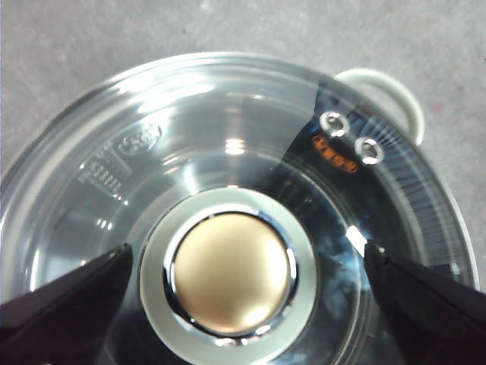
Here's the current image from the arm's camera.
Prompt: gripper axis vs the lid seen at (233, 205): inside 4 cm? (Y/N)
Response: Y.

